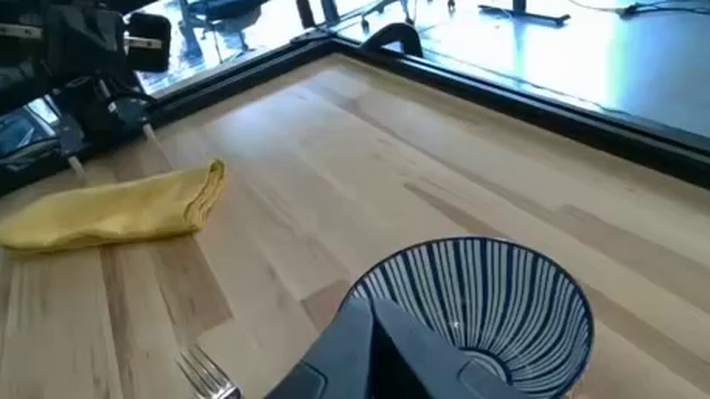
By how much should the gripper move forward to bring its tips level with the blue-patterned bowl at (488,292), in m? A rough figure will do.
0.15 metres
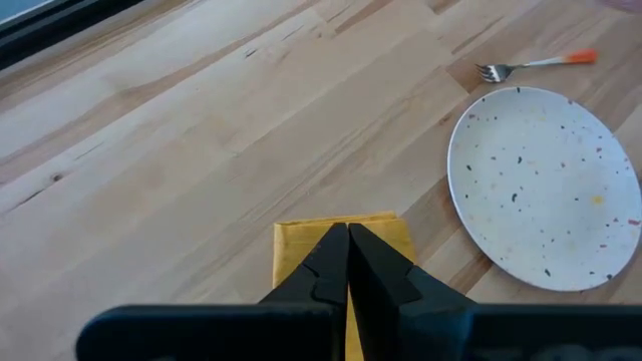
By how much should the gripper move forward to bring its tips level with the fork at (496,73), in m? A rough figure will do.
0.28 metres
